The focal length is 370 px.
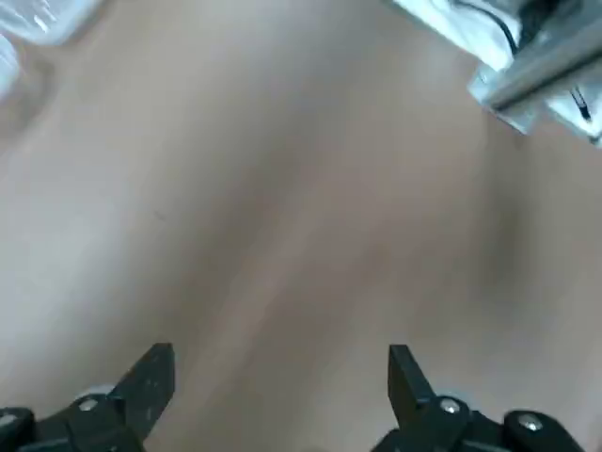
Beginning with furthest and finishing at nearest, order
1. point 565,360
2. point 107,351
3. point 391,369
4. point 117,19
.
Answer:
1. point 565,360
2. point 117,19
3. point 107,351
4. point 391,369

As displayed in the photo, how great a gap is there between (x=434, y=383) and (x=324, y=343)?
4.51 inches

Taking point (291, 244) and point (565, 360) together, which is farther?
point (565, 360)

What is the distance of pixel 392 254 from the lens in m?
0.35

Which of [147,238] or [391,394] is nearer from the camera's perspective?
[391,394]

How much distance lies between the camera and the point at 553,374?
14.29 inches

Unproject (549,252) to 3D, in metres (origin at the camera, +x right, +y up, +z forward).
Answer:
(0.253, -0.022, 0.370)

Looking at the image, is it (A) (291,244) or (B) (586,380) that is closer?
(A) (291,244)

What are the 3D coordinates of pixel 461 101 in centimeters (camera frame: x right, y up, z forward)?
(16.1, 13.2, 36.7)

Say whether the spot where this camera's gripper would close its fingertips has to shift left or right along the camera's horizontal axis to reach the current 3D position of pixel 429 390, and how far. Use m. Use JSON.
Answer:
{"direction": "right", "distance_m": 0.046}

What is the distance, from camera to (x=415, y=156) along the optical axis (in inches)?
14.07

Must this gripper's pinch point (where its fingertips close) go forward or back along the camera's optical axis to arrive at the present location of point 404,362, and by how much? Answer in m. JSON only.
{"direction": "back", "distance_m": 0.035}

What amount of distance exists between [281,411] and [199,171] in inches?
8.95

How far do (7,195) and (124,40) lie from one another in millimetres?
169

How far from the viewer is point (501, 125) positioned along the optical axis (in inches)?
14.60

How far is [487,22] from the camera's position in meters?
0.38

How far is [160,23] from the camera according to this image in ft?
1.09

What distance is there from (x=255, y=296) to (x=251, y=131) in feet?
0.50

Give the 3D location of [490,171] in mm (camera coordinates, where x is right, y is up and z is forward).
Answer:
(190, 60, 366)

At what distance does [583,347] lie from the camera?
1.210ft

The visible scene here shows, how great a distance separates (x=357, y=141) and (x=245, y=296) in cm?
18.0

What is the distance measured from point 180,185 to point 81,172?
0.08 m

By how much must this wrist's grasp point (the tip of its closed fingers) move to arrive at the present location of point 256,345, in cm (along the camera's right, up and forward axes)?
(-3.3, -5.1, 17.0)

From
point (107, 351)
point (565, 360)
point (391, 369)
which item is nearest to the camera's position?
point (391, 369)

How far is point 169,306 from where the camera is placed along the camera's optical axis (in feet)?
1.04

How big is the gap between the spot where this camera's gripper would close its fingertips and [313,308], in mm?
181

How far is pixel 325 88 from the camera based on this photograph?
1.149 feet
